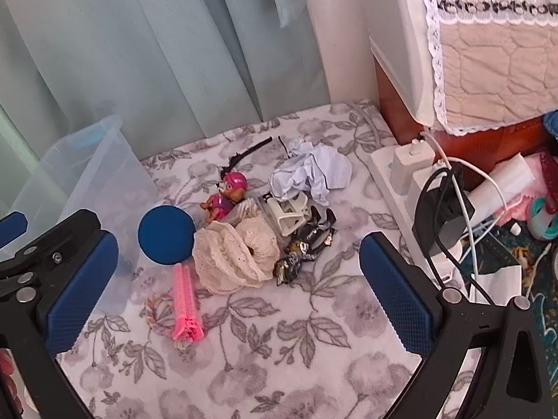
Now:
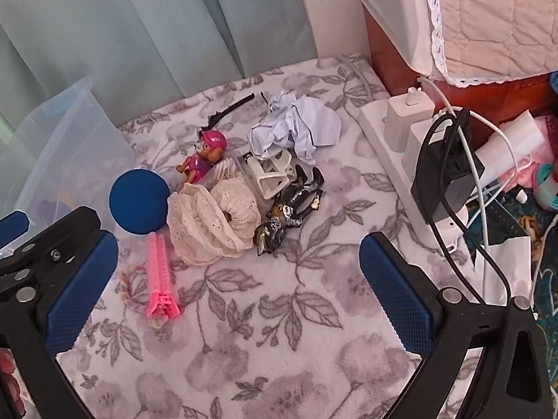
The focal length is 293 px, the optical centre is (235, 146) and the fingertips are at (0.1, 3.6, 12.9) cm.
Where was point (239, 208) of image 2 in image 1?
[261, 244]
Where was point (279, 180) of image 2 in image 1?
[296, 219]
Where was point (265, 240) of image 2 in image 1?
[284, 273]
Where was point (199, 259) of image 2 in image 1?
[222, 289]
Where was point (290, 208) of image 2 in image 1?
[306, 244]
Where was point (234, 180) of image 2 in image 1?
[256, 218]
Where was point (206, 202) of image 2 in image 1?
[233, 239]
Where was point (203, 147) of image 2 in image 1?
[226, 187]
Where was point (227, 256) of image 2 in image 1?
[249, 285]
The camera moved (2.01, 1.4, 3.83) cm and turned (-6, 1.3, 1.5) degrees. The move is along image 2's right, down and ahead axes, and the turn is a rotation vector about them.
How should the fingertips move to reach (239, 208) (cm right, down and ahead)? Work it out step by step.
Same point in image 1: (261, 244)
Lens distortion: small
Without the rotation = (261, 244) rotated by (6, -1.3, -1.5) degrees = (256, 210)
Disparity in x = 256 − 239 = 17 px
Pixels from centre = 256 − 235 = 21 px
Depth = (focal length × move right − pixels from centre × move ahead) / disparity = (293 × 2.01 − 21 × 3.83) / 17 = (588.93 − 80.43) / 17 = 508.5 / 17 = 29.9 cm
Right of the camera = (x − centre x) × depth / focal length = (239 − 235) × 29.9 / 293 = 0.4 cm
Down from the camera = (y − centre y) × depth / focal length = (208 − 146) × 29.9 / 293 = 6.3 cm
From the fingertips = (right, down, depth) − fingertips = (0.4, 6.3, 29.9) − (0.1, 3.6, 12.9) = (0.3, 2.7, 17.0) cm
If I closed now, would that point be between the fingertips? no
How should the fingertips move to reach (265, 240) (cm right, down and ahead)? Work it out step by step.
Same point in image 1: (284, 273)
Lens distortion: too large to triangulate
Estimated depth ≈ 26.7 cm
Right of the camera ≈ 2.8 cm
Down from the camera ≈ 8.9 cm
From the fingertips = (right, down, depth) − fingertips = (2.8, 8.9, 26.7) − (0.1, 3.6, 12.9) = (2.7, 5.3, 13.8) cm
If I closed now, would that point be between the fingertips? no
